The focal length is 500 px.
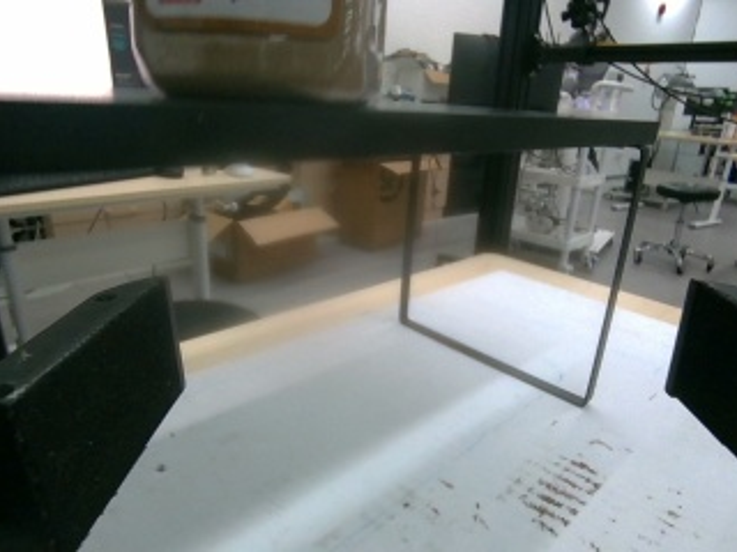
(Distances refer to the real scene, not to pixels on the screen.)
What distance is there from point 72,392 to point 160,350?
0.069 feet

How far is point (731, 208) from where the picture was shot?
4.807 m

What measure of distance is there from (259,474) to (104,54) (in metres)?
1.481

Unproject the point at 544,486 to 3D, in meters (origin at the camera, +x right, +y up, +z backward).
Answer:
(0.110, -0.132, -0.310)

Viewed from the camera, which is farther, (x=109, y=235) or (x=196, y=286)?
(x=196, y=286)

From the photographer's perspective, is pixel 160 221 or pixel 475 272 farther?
pixel 160 221

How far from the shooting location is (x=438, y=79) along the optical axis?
137.60 inches

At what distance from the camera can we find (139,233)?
65.84 inches

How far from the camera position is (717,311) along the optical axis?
8.2 centimetres

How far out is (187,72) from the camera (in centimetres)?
14.0

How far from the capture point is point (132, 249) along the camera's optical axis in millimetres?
1669

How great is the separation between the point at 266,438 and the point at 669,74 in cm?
550.3

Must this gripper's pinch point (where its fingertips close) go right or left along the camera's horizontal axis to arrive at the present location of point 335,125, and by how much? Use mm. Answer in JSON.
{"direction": "left", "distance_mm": 21}

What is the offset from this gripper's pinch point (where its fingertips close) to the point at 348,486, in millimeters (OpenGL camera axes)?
(-23, -120, -188)

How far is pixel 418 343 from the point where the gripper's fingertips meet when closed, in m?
0.371

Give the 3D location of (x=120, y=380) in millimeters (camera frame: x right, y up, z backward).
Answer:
(-36, -15, -73)

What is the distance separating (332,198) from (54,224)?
54.30 inches

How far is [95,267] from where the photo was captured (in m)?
1.597

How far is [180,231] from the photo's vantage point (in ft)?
5.801

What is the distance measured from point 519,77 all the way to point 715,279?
2.177m

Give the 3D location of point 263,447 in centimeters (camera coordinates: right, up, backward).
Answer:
(-6.9, -11.3, -32.9)

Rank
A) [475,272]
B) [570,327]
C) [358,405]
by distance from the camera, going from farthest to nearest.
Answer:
1. [475,272]
2. [570,327]
3. [358,405]

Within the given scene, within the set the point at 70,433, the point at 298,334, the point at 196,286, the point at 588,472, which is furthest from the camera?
the point at 196,286

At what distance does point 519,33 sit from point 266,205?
139.4cm

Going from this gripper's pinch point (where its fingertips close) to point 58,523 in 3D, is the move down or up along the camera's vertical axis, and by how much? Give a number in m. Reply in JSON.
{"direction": "down", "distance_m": 0.022}

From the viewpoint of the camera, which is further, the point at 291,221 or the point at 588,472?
the point at 291,221

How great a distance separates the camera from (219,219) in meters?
2.143
